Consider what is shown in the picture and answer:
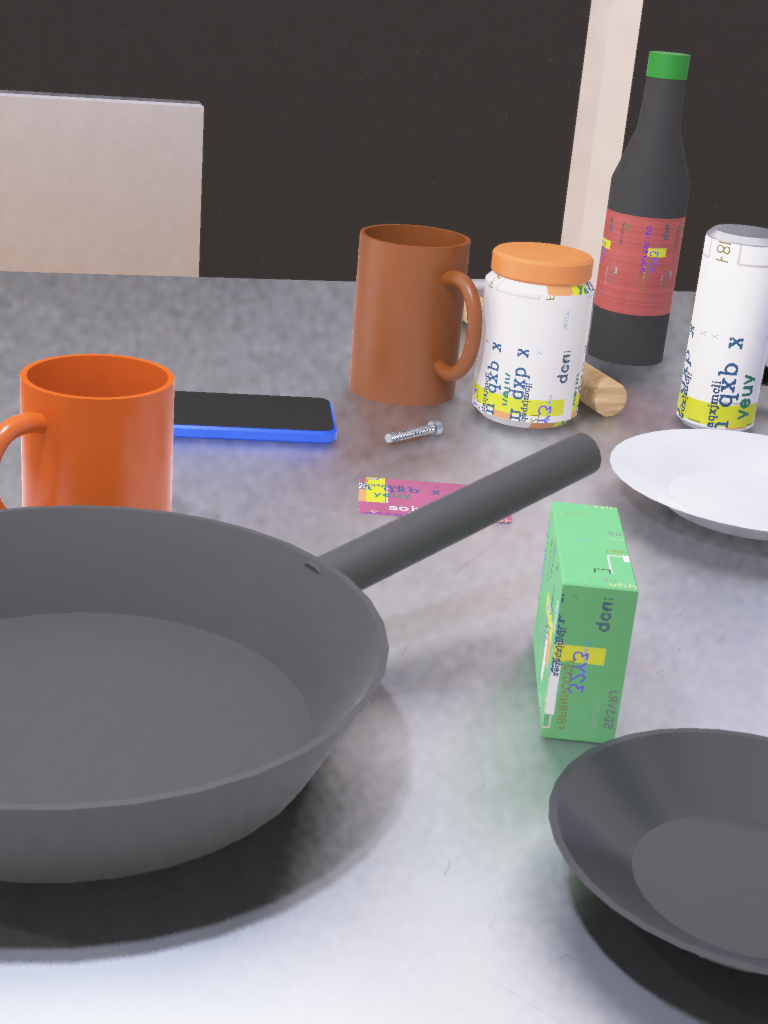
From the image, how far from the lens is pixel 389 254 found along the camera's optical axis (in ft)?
3.037

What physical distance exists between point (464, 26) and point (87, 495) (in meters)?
3.236

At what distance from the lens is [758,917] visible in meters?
0.469

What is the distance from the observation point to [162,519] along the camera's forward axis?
2.100ft

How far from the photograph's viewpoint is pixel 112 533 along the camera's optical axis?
63.9 cm

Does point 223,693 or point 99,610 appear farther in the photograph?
point 99,610

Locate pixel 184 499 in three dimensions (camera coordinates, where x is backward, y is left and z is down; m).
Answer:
(-0.775, 0.110, -0.007)

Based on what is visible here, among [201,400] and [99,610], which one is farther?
[201,400]

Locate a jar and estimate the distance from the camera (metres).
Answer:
[533,334], 0.907 metres

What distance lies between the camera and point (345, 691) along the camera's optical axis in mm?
546

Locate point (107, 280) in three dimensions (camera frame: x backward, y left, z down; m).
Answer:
(-1.218, 0.239, -0.200)

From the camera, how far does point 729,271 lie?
91.6 cm

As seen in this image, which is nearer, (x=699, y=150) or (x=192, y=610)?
(x=192, y=610)

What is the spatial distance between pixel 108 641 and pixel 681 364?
2.104ft

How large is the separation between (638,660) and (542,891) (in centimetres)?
18.4

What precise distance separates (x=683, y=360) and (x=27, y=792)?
0.758m

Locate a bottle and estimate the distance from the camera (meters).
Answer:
(644, 225), 1.059 meters

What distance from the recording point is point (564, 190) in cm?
387.7

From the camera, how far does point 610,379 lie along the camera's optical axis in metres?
0.969
